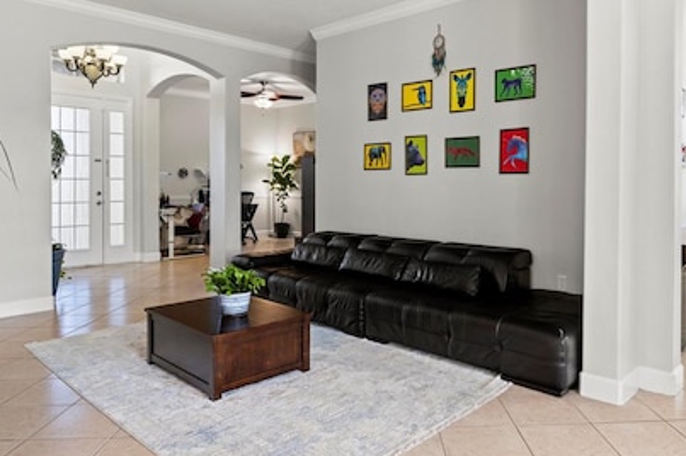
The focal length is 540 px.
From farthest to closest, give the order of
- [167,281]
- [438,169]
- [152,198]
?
[152,198] > [167,281] > [438,169]

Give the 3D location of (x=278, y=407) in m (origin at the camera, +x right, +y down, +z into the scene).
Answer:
(-0.34, 1.00, 3.17)

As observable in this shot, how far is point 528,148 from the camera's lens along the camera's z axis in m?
4.23

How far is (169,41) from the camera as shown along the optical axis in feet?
20.2

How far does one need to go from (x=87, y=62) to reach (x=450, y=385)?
5726 millimetres

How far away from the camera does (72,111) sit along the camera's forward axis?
827 cm

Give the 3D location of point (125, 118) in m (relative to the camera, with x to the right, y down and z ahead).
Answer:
(-3.32, -1.71, 8.76)

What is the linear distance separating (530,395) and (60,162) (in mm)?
6672

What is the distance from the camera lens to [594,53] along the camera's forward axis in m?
2.99

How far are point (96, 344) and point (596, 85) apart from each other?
4.04 meters

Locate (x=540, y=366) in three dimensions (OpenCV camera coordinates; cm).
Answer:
(120, 84, 322)

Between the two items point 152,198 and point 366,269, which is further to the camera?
point 152,198

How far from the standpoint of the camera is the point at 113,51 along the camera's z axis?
6.90 metres

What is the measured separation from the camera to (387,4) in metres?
5.18

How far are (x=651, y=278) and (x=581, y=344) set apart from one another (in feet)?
1.91

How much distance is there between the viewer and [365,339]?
4.35m

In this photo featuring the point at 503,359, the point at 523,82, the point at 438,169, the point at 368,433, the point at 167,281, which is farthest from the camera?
the point at 167,281

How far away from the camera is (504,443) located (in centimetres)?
267

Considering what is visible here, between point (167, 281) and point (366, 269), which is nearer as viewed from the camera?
point (366, 269)

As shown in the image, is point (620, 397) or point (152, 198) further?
point (152, 198)

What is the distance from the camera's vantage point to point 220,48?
21.5 feet

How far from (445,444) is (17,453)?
2021 mm

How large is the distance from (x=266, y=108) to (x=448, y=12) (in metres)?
7.08
